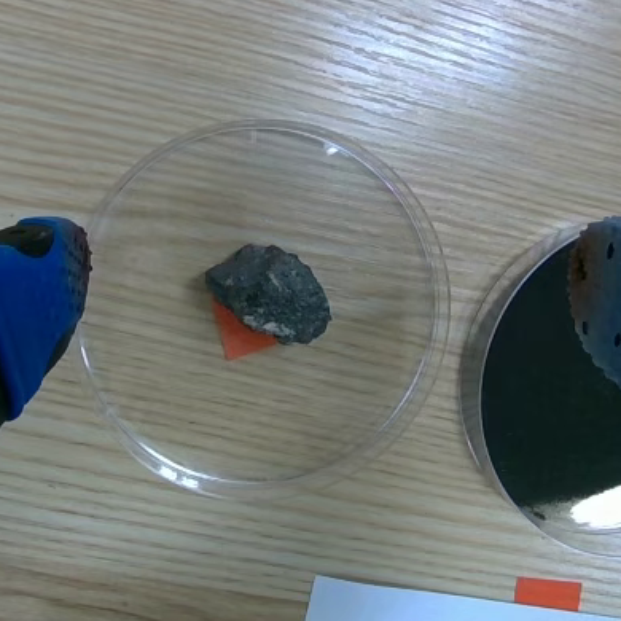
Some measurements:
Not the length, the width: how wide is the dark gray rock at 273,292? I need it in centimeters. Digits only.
2.9

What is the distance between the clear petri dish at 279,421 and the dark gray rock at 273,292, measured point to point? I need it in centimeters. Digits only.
3.7

